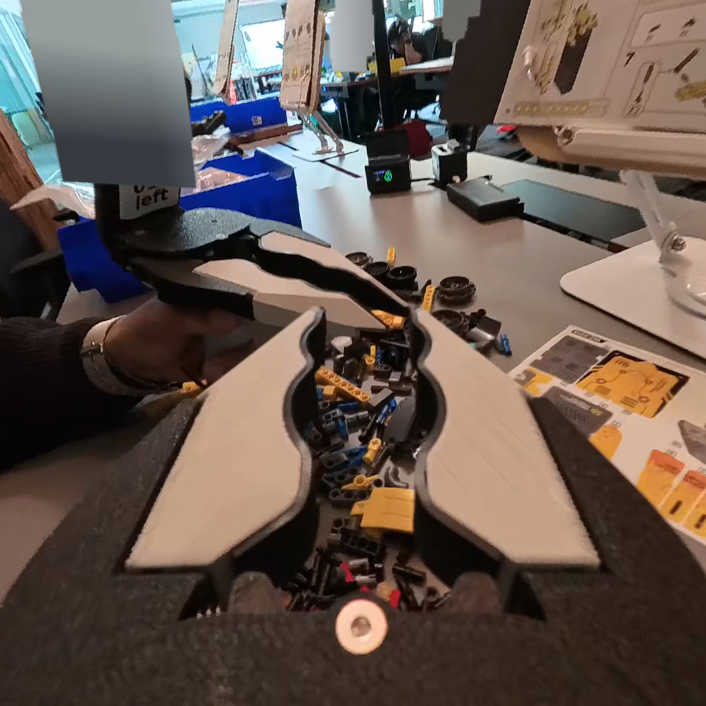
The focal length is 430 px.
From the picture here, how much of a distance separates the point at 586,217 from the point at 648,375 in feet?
1.02

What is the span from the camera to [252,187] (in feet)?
1.76

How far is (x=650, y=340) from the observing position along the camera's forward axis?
318mm

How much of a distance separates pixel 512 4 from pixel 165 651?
0.46m

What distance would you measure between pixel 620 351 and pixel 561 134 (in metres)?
0.16

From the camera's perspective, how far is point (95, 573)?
0.208ft

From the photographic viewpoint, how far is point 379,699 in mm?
46

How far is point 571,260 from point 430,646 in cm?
46.9

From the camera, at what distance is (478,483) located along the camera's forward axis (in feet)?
0.24

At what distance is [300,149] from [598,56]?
54.02 inches

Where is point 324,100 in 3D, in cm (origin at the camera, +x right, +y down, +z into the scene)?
(-26.6, -261.4, 447.3)

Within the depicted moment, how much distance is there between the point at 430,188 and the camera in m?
0.73

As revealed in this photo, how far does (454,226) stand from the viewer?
57.0cm

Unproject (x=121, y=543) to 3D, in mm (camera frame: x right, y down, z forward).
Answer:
(-35, 29, 67)

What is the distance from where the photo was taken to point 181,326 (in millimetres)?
256

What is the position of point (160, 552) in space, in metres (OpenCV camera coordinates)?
(-0.028, 0.030, 0.066)

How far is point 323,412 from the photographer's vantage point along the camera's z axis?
311 millimetres
